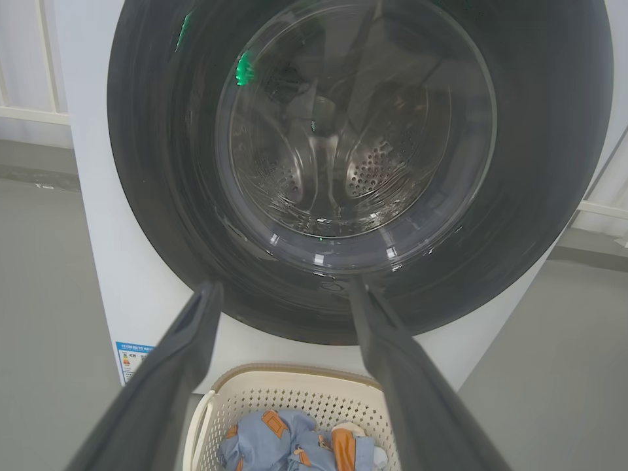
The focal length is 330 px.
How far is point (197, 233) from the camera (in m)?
0.360
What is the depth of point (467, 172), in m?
0.352
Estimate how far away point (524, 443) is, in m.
0.560
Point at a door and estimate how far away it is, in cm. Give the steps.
Pixel: (152, 163)
Edges: (118, 173), (593, 173)
Apparent size = 593 - 118 = 475 px
Physical size ~ 45.4 cm
Depth = focal length * physical size / apparent size = 330 * 45.4 / 475 = 31.5 cm
